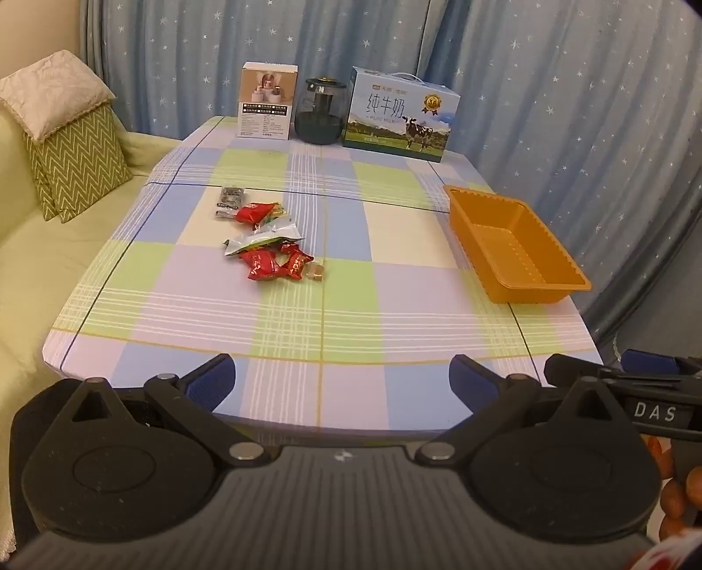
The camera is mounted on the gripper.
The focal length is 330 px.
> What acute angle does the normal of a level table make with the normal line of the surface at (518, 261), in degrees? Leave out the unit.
2
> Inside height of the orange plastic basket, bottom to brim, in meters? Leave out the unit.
0.066
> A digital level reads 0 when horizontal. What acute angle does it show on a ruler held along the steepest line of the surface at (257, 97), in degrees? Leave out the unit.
88
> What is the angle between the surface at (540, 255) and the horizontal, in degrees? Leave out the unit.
75
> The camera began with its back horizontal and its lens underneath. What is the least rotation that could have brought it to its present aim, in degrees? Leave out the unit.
46
